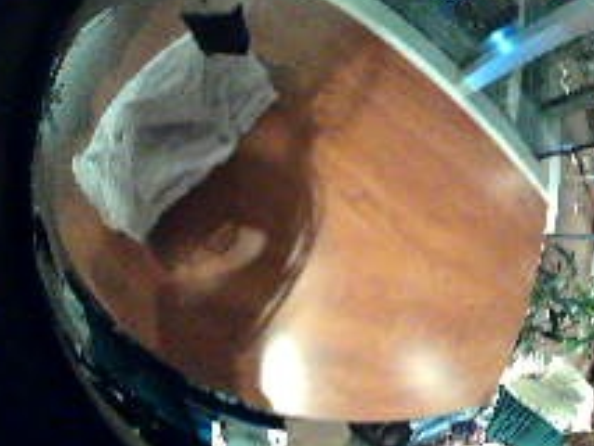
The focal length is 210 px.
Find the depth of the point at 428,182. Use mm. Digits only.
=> 276
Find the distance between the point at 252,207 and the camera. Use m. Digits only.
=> 0.27
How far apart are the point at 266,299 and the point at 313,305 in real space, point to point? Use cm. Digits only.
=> 6
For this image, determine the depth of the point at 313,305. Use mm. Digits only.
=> 277
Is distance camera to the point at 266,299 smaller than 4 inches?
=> No.
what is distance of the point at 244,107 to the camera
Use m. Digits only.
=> 0.25
